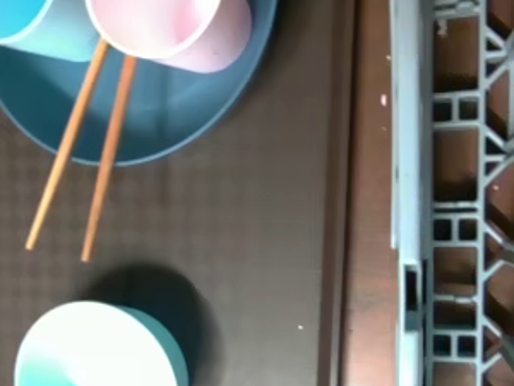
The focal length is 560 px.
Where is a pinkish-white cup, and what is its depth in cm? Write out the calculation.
Pixel: (168, 16)
Endpoints: (93, 23), (251, 23)
Apparent size = 251 - 93 = 158 px
Actual size ≈ 8.6 cm
Depth = focal length × actual size / apparent size = 560 × 8.6 / 158 = 30.5 cm
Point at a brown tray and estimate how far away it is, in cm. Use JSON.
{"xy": [221, 239], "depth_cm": 37.0}
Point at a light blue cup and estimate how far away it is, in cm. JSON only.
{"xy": [19, 9], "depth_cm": 32.9}
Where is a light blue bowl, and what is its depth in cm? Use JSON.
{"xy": [184, 100], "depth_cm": 36.3}
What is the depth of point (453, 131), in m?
0.314
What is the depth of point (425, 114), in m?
0.277
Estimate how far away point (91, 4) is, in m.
0.283
